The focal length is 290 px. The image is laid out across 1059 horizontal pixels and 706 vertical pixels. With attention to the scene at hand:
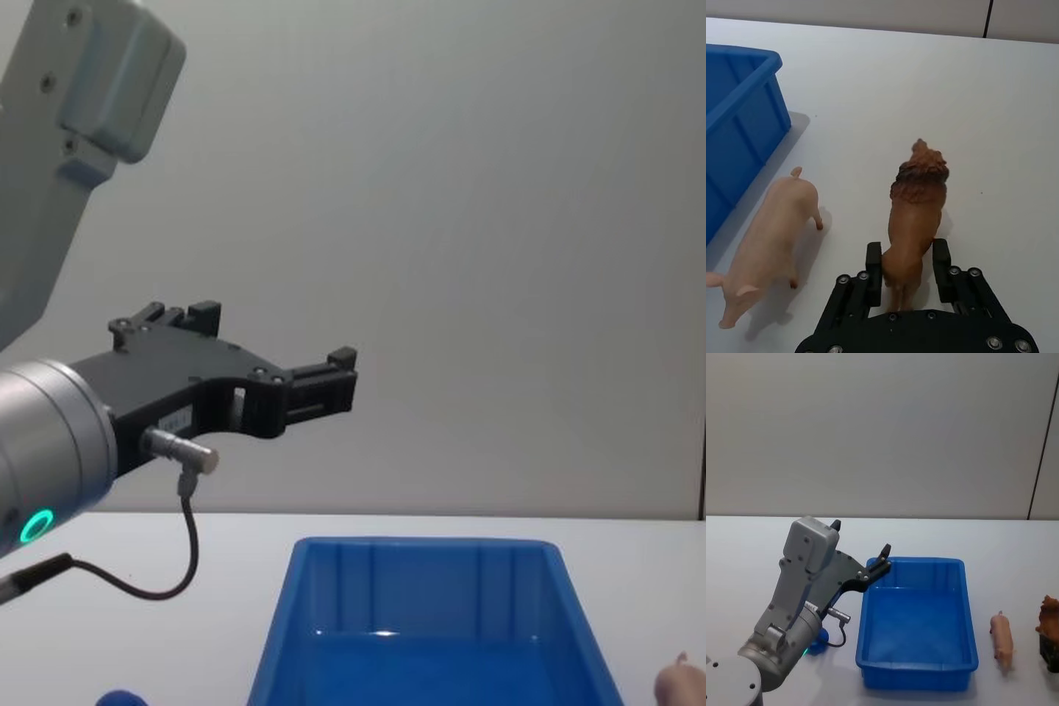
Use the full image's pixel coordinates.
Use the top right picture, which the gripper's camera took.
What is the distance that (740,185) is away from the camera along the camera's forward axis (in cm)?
23.6

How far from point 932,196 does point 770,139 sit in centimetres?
16.9

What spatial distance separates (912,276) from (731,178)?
15.6 centimetres

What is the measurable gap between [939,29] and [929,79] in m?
0.131

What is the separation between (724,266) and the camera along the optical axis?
20.3cm

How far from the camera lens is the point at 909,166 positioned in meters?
0.171

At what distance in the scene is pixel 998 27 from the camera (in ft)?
1.291

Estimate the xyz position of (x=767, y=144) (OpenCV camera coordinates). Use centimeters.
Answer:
(-10.1, -2.8, 26.2)

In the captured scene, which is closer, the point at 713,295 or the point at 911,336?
the point at 911,336

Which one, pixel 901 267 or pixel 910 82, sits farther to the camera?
pixel 910 82

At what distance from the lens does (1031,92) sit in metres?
0.310

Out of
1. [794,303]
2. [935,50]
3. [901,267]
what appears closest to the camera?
[901,267]

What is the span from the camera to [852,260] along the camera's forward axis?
20.0cm

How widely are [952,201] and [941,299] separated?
9.3 centimetres

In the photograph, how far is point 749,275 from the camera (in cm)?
15.1

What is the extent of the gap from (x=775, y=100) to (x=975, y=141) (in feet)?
0.604

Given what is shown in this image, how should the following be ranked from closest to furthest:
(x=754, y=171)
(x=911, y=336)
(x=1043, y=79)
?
(x=911, y=336), (x=754, y=171), (x=1043, y=79)

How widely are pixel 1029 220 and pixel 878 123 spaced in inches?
6.53

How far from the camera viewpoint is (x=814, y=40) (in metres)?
0.419

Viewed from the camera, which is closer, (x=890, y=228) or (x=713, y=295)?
(x=890, y=228)

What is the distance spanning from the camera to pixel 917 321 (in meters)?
0.108

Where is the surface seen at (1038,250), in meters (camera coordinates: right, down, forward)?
(0.109, 0.052, 0.195)

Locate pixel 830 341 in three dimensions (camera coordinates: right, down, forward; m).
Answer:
(-0.018, 0.058, 0.102)
